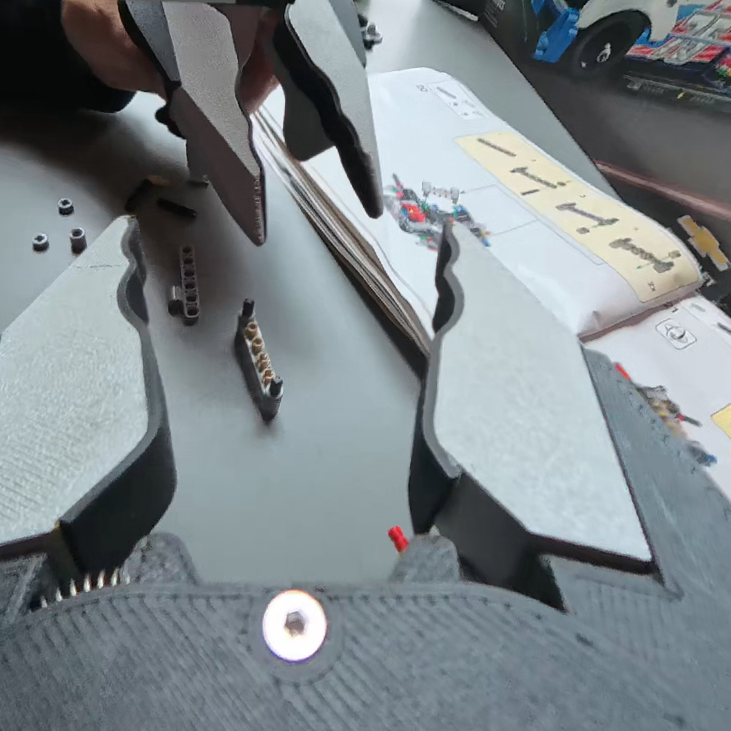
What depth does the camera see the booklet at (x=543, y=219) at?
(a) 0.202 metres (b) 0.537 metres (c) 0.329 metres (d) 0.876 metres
c
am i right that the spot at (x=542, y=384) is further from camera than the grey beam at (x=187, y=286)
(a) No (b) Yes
a
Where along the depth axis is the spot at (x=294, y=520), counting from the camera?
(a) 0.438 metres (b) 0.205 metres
b
